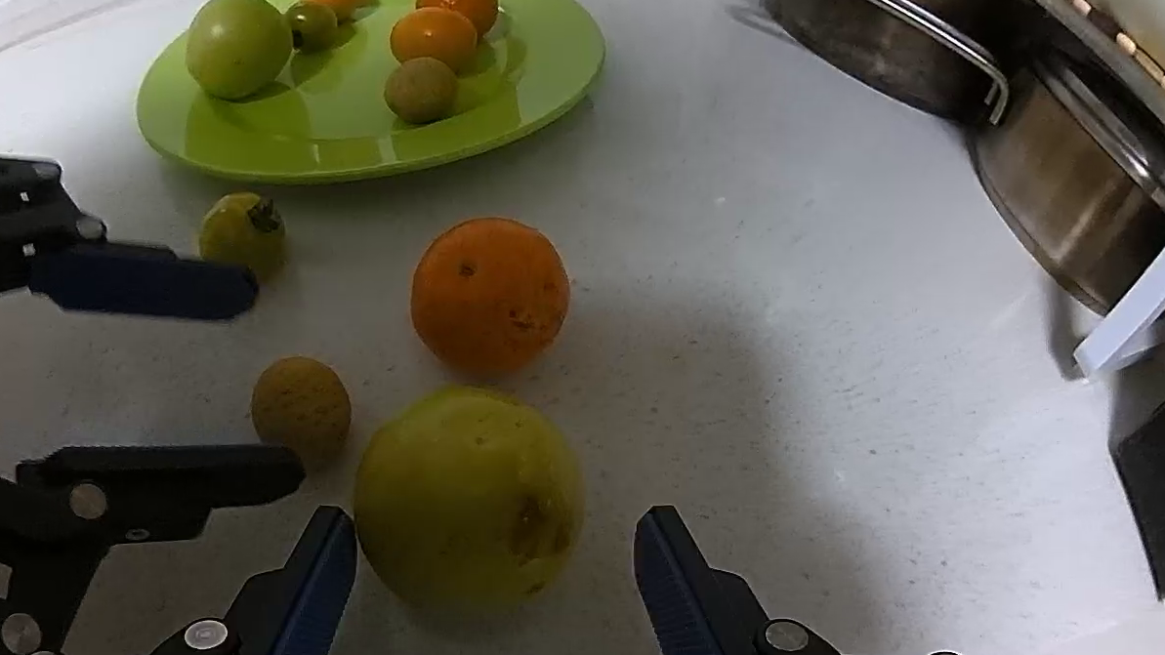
To reach the big yellow-green fruit located at 467,483, the green apple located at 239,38 would have to move horizontally in the image, toward the right.
With respect to the small fruit located at 488,289, the green apple is positioned to the left in the frame.
The vertical direction in the picture that takes the small fruit located at 488,289 to the green apple is up.
the depth move for the small fruit located at 488,289 to reach the green apple, relative to the camera, is farther
the on-screen vertical direction for getting the big yellow-green fruit located at 467,483 to the green apple is up
depth from camera, the green apple vs the big yellow-green fruit located at 467,483: farther
